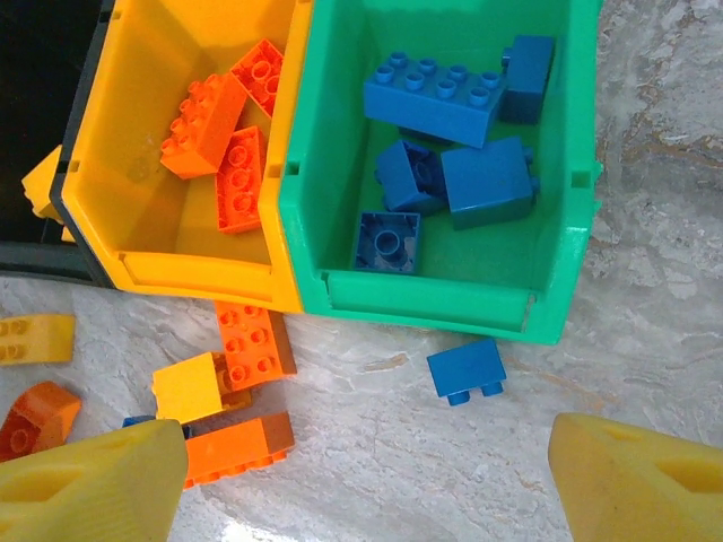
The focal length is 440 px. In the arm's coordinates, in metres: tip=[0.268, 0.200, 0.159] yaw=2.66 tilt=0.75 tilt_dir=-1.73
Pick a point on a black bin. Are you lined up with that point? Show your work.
Black bin: at (40, 260)
Spot straight below the gripper: (448, 408)
Offset right in the picture ≈ -0.240 m
Offset up in the picture ≈ 0.091 m
Picture right, in the arm's axes = (cos(yaw), sin(yaw)) = (cos(2.66), sin(2.66)) = (-0.886, 0.463)
Picture up, in the arm's axes = (-sin(yaw), cos(yaw)) = (-0.463, -0.886)
Move = offset right × picture right + offset up × picture up = -0.240 × (-0.886, 0.463) + 0.091 × (-0.463, -0.886) = (0.171, -0.192) m
Target = tip + move = (0.268, 0.200) + (0.171, -0.192) = (0.439, 0.008) m
Length of the move = √(0.171² + (-0.192)²) = 0.257 m
Lined up (within 0.02 m)? 0.257 ≥ 0.02, so no
